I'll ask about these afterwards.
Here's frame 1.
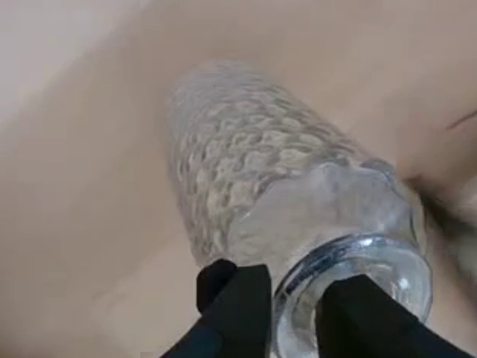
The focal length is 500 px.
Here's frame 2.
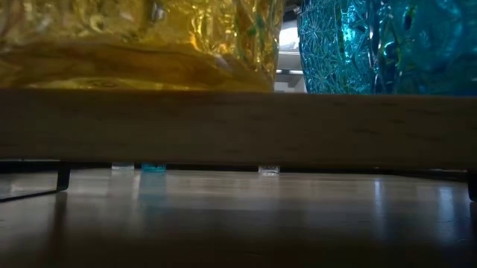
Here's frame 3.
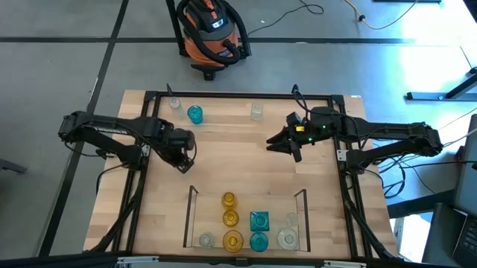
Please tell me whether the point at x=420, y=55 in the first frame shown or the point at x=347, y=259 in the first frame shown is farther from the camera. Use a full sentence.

Between the point at x=420, y=55 in the first frame shown and the point at x=347, y=259 in the first frame shown, the object deeper in the scene is the point at x=420, y=55 in the first frame shown.

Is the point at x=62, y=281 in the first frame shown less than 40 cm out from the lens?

Yep

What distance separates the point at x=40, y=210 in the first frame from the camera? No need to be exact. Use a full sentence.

The point at x=40, y=210 in the first frame lies at roughly 24 cm from the camera.

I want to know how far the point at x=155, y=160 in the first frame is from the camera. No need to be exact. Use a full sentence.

The point at x=155, y=160 in the first frame has a depth from the camera of 24 cm.

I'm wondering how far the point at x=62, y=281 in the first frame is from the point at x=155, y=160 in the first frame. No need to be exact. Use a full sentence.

The distance of the point at x=155, y=160 in the first frame from the point at x=62, y=281 in the first frame is about 8 cm.

